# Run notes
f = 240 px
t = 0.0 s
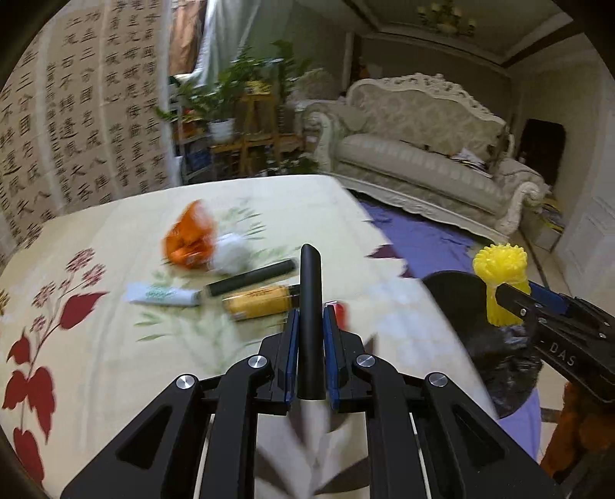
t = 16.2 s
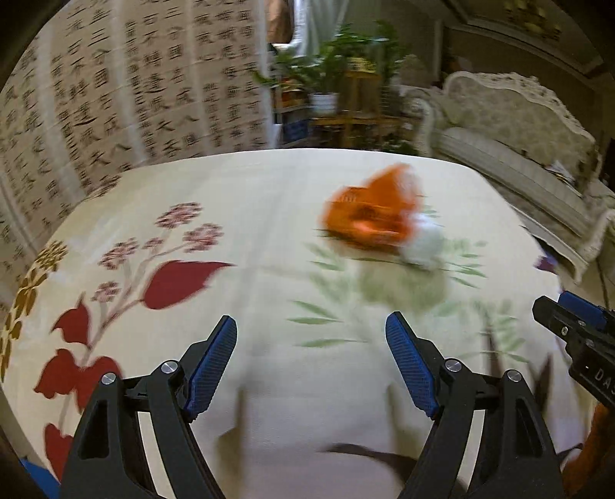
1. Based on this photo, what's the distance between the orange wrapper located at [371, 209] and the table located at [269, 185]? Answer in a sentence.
Between the orange wrapper located at [371, 209] and the table located at [269, 185], the distance is 6.2 in.
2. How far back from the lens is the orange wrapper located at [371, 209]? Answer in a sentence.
From the lens, the orange wrapper located at [371, 209] is about 6.8 in away.
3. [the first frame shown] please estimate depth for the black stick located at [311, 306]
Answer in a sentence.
The black stick located at [311, 306] appears at a camera distance of 4.8 in.
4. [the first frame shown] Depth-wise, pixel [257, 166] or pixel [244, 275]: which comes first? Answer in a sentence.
Comparing how far pixel [257, 166] and pixel [244, 275] are from the camera, the nearer is pixel [244, 275].
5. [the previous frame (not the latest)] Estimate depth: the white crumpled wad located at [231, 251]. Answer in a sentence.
The depth of the white crumpled wad located at [231, 251] is 8.7 in.
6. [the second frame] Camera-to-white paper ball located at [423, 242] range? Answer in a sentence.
Looking through the camera, the white paper ball located at [423, 242] is about 6.4 in away.
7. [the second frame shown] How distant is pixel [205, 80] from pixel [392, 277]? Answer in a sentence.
The straight-line distance between pixel [392, 277] and pixel [205, 80] is 40.2 in.
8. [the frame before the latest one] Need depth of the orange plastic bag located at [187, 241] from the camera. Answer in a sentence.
The image puts the orange plastic bag located at [187, 241] at a depth of 8.2 in.
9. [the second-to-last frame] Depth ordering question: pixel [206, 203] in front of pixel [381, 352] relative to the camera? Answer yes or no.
no
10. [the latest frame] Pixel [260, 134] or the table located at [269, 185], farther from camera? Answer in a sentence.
Of pixel [260, 134] and the table located at [269, 185], the more distant from the viewpoint is pixel [260, 134].
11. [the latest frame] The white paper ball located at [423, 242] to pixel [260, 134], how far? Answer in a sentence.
Taking depth into account, the white paper ball located at [423, 242] and pixel [260, 134] are 42.9 in apart.
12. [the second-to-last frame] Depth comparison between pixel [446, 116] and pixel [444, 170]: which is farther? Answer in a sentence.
Comparing pixel [446, 116] with pixel [444, 170], the object at greater depth is pixel [446, 116].
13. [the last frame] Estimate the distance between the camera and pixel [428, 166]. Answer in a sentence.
From the lens, pixel [428, 166] is about 13.0 in away.
